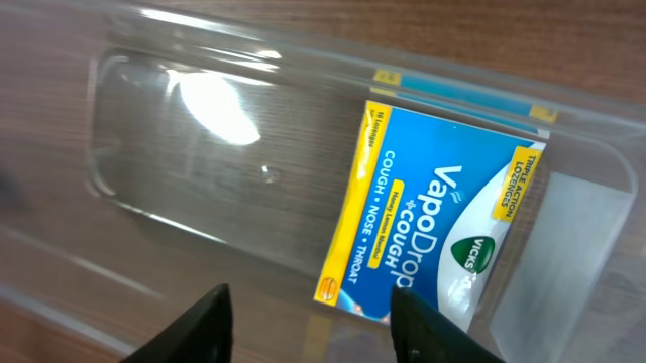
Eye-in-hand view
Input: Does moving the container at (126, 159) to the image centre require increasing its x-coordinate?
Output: yes
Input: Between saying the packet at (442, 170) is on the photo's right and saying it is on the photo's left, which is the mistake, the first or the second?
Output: the second
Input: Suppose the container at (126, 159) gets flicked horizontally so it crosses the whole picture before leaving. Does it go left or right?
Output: right
